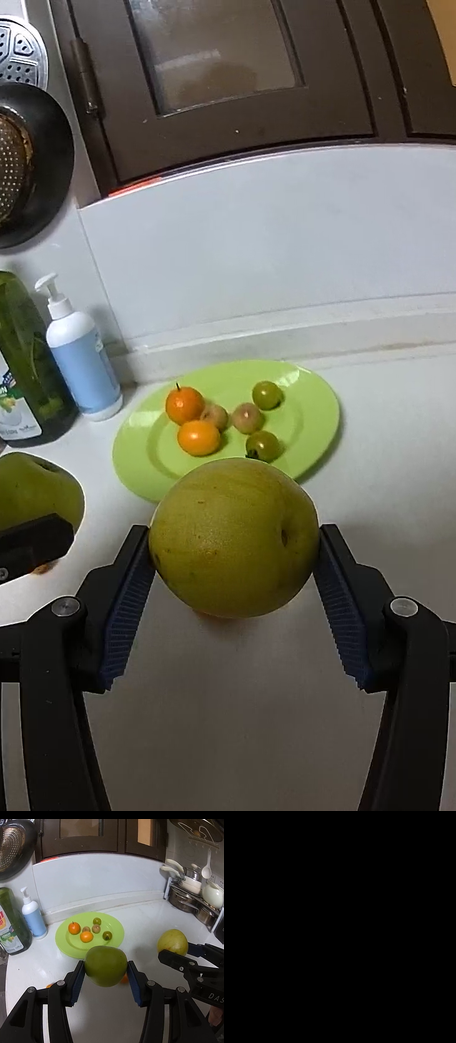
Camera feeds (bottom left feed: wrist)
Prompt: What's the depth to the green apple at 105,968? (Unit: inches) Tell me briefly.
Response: Looking through the camera, the green apple at 105,968 is about 3.7 inches away.

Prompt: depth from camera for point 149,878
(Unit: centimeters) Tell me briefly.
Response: Looking through the camera, point 149,878 is about 52.0 centimeters away.

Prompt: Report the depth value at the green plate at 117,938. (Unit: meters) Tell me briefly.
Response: Looking through the camera, the green plate at 117,938 is about 0.319 meters away.

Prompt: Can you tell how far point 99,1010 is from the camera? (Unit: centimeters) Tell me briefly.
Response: The distance from the camera to point 99,1010 is 17.2 centimeters.

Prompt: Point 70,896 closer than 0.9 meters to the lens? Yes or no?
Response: Yes.

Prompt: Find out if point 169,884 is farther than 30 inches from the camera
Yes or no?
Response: No.

